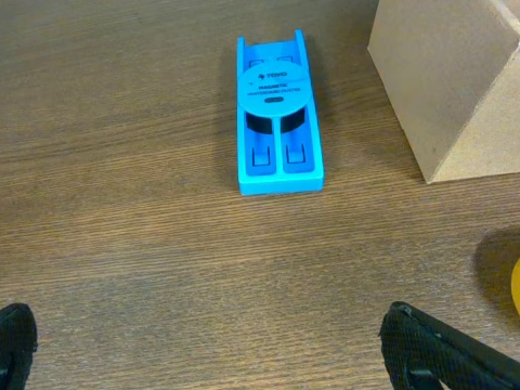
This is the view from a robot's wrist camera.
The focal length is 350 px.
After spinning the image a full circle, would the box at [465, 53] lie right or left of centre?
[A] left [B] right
B
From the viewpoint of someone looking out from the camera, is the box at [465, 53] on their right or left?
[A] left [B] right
B
